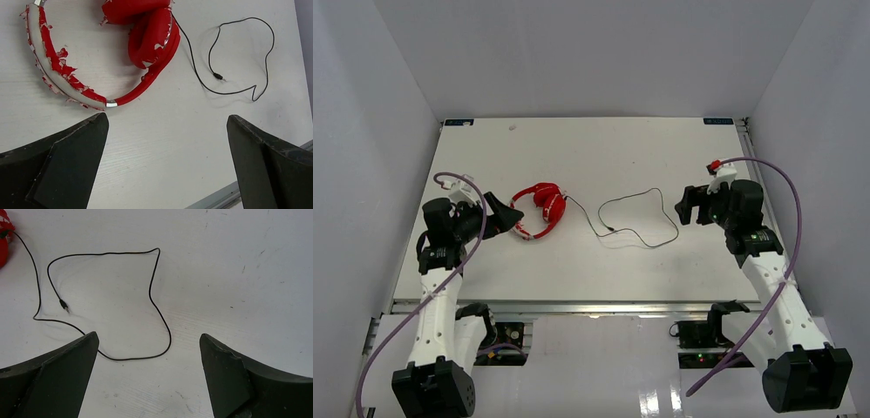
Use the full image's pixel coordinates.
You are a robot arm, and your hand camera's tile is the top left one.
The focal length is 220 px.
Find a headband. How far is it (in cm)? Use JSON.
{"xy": [53, 67], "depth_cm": 23.3}
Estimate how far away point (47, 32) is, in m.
0.24
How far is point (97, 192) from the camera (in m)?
0.28
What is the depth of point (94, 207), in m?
0.28
